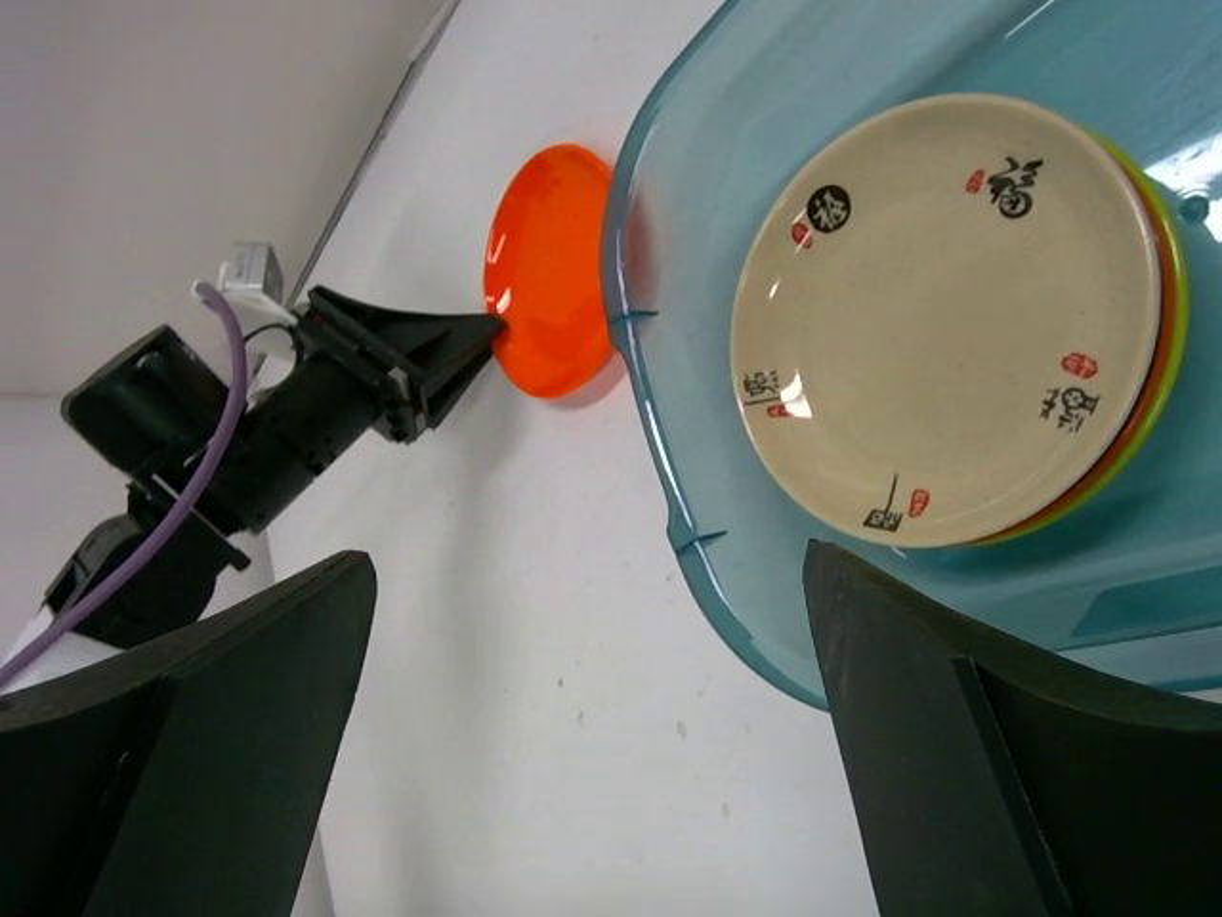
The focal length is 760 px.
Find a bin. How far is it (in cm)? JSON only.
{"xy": [707, 518], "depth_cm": 29.0}
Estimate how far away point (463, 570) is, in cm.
57.4
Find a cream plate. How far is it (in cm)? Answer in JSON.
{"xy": [949, 323], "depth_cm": 25.5}
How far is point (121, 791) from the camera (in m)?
0.073
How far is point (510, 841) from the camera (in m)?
0.537
